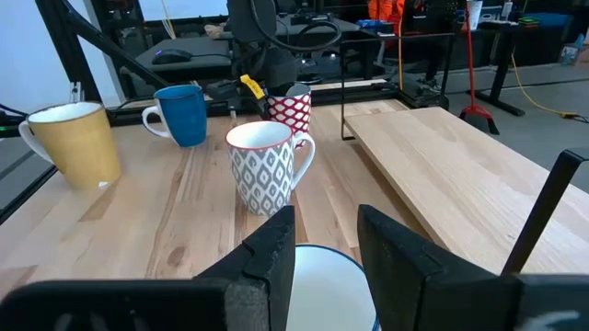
distance from camera to point 87,34: 59.7 centimetres
distance from camera to point 325,280: 19.8 centimetres
distance from camera to point 290,168: 37.9 centimetres
distance from camera to point 234,290: 3.7 centimetres
distance from camera to point 353,28: 100.4 centimetres
distance from camera to point 127,127: 68.6 centimetres
